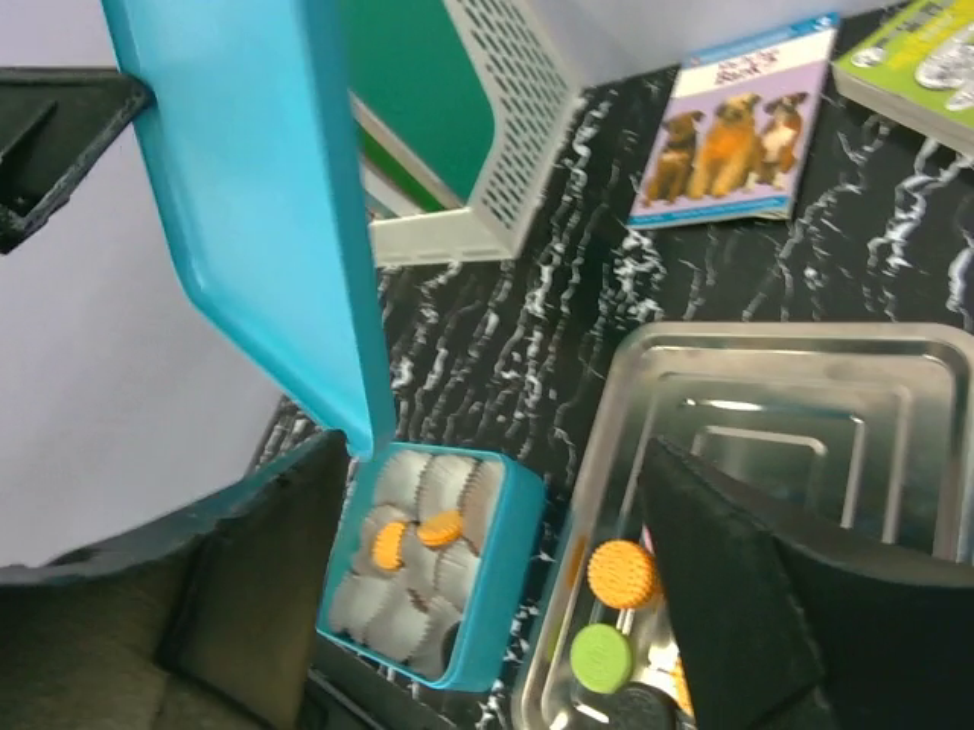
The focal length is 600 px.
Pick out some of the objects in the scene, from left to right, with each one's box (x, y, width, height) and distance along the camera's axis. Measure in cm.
blue plastic box: [318, 443, 227, 249]; 45.5 cm
green book: [338, 0, 157, 210]; 57.2 cm
white paper cup liner: [364, 579, 65, 84]; 51.3 cm
white paper cup liner: [373, 450, 59, 69]; 59.2 cm
white paper cup liner: [402, 525, 36, 77]; 52.9 cm
white paper cup liner: [408, 596, 53, 84]; 48.5 cm
orange bottle cap: [417, 509, 47, 39]; 52.3 cm
white paper cup liner: [419, 455, 59, 67]; 56.3 cm
white paper cup liner: [435, 540, 44, 74]; 50.7 cm
white paper cup liner: [461, 461, 43, 94]; 52.4 cm
silver metal tray: [513, 322, 461, 408]; 38.8 cm
dog picture book: [629, 14, 210, 214]; 55.8 cm
green book: [834, 0, 140, 154]; 45.2 cm

